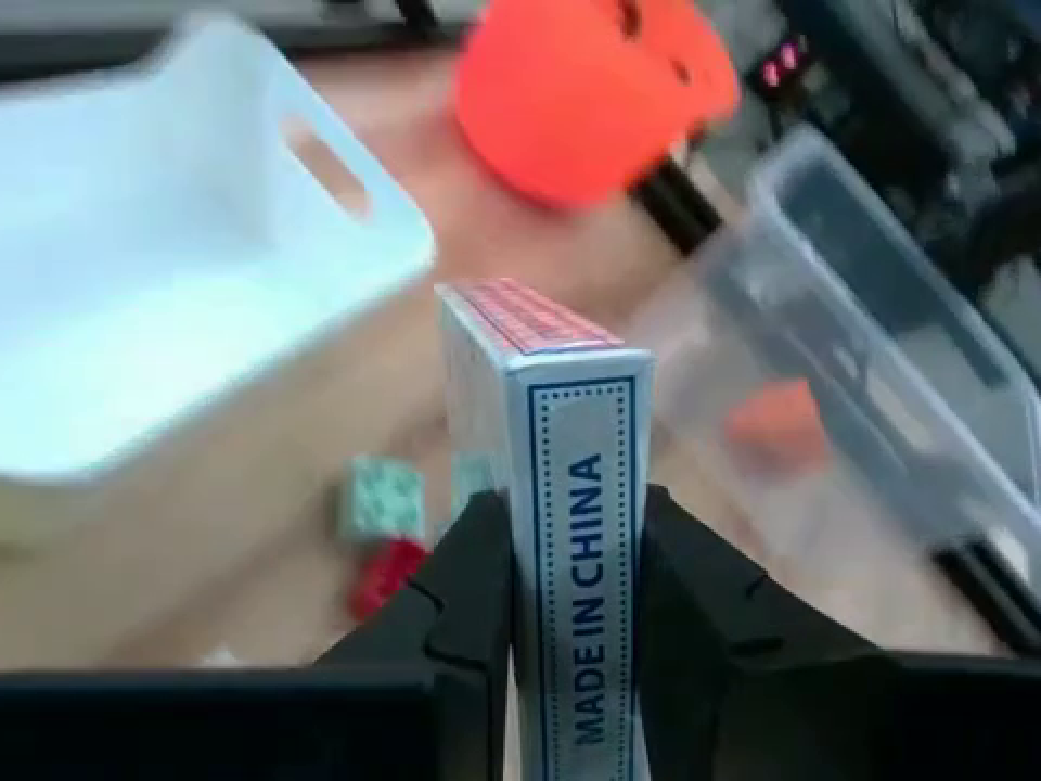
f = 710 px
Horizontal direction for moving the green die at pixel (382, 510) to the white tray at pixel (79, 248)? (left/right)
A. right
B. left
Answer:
B
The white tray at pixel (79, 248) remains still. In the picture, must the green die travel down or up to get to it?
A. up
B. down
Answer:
A
